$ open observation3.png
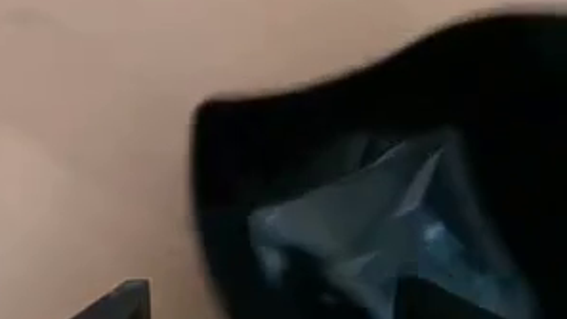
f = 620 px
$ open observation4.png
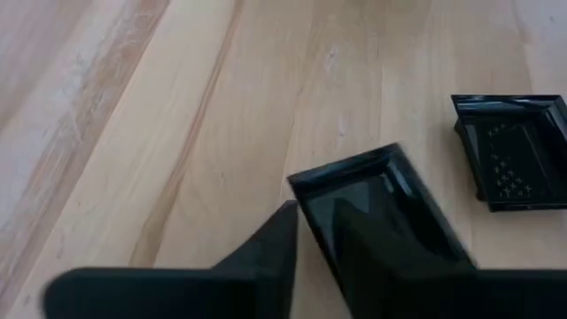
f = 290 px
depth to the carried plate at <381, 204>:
4.8 inches
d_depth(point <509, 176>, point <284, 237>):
2.2 inches
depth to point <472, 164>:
5.2 inches
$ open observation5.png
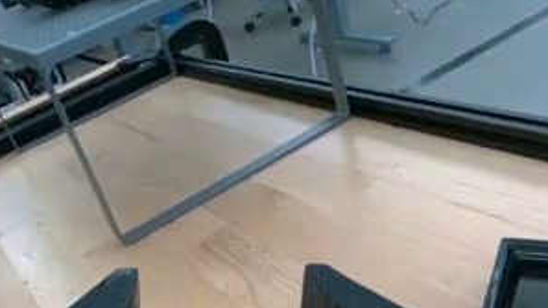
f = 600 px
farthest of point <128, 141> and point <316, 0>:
point <128, 141>
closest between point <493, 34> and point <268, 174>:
point <268, 174>
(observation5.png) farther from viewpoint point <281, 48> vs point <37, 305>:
point <281, 48>
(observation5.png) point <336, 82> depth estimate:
20.5 inches
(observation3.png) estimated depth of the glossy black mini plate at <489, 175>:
4.8 inches
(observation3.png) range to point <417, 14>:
5.9 inches
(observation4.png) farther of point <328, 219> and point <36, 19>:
point <36, 19>
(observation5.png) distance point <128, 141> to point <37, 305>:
9.9 inches
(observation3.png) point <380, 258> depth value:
4.5 inches
